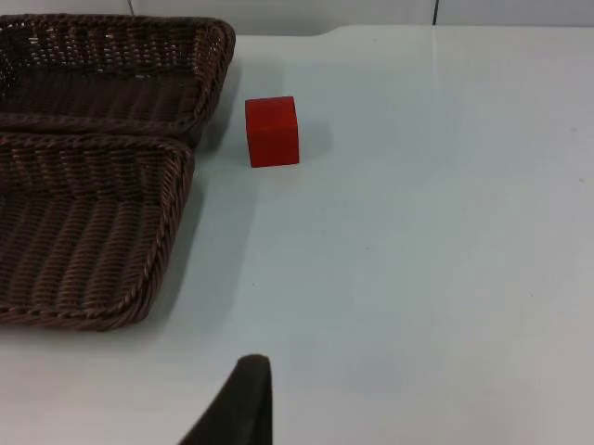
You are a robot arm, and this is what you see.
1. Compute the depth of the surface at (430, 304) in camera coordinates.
Roughly 46 centimeters from the viewpoint.
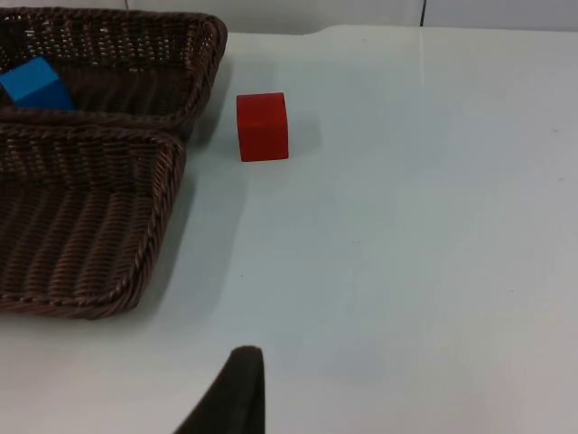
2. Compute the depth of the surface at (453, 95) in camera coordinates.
Roughly 64 centimeters from the viewpoint.
